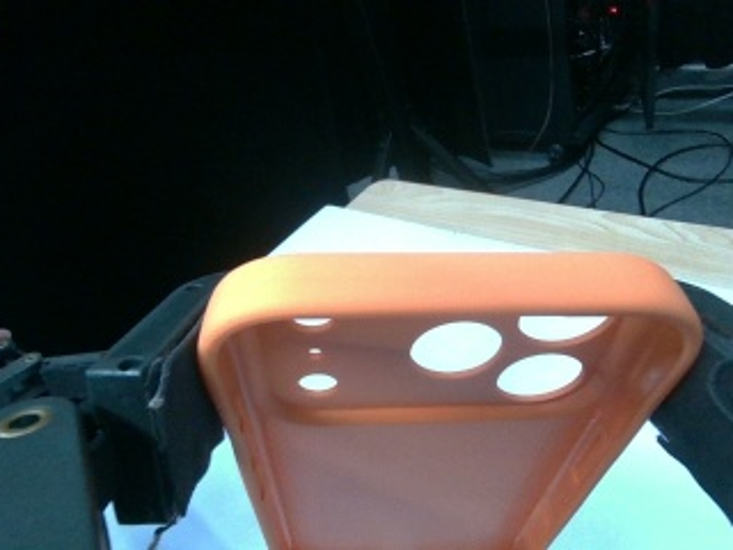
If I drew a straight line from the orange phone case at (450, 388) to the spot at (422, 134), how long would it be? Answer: 157.4 cm
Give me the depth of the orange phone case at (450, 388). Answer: 8.5 cm
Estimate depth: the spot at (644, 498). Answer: 27.2 cm
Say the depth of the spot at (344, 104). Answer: 151.5 cm
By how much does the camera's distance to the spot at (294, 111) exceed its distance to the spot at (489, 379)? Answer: 126.0 cm
